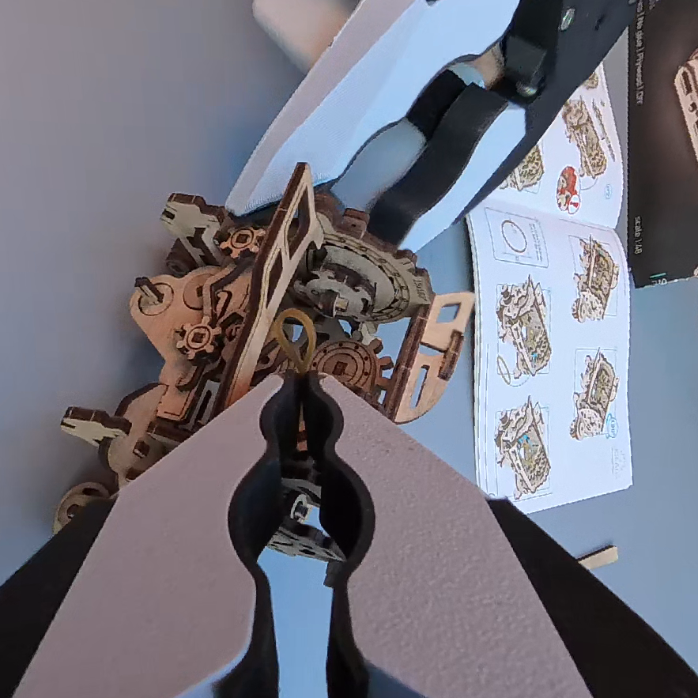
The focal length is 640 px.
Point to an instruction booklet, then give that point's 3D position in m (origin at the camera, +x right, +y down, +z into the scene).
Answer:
(546, 350), at (0.098, 0.006, 0.329)

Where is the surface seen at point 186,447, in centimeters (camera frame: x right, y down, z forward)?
(-2.8, 1.8, 10.5)

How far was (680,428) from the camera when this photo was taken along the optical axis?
17.08 inches

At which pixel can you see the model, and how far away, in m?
(209, 326), 0.147 m

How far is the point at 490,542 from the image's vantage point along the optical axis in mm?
86

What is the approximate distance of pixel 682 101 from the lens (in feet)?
1.32

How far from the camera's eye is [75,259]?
0.18m

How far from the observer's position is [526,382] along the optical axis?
317mm

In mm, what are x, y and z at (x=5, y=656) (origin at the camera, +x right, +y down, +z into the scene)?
(-39, 35, 66)

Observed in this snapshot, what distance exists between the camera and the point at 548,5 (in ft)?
0.66

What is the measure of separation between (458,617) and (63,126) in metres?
0.17

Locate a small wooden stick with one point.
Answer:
[596, 556]

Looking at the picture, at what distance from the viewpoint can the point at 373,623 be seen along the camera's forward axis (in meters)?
0.07

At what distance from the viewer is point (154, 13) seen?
8.36 inches
